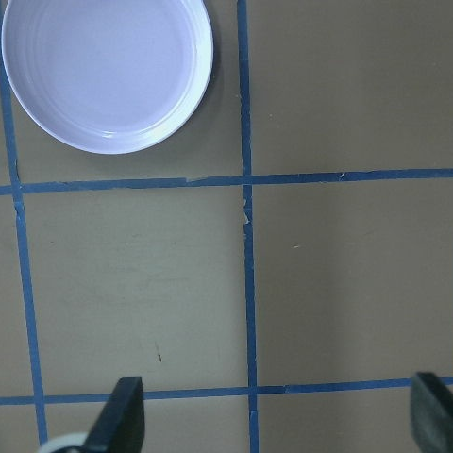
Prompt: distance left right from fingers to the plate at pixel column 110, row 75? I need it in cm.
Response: Left: 14.6 centimeters.

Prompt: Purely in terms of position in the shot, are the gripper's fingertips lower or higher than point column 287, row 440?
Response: Higher.

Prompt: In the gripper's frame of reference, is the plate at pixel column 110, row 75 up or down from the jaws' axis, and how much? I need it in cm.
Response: Up: 17.9 centimeters.

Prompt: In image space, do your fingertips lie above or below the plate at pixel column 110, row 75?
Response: Below.

